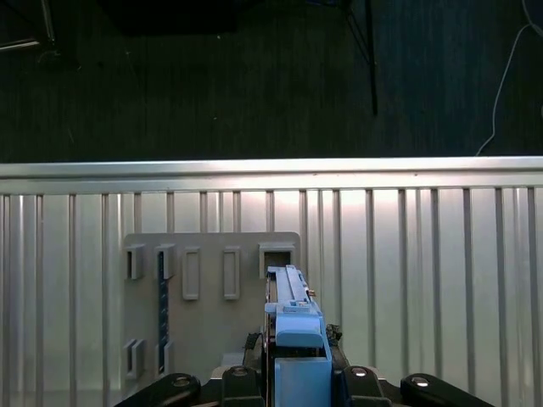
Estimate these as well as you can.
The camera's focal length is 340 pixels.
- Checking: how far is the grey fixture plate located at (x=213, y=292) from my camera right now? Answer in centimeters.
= 38.7
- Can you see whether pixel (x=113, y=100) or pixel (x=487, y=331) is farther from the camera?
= pixel (x=113, y=100)
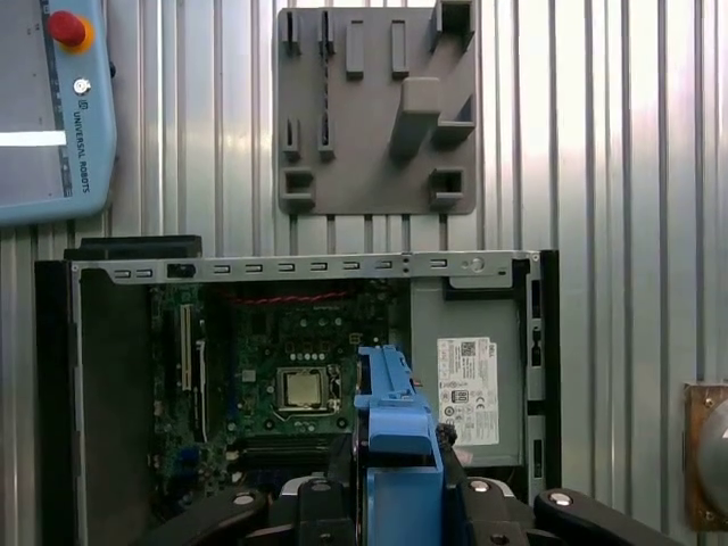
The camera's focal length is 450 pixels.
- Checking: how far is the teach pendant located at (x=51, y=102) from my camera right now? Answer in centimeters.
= 44.0
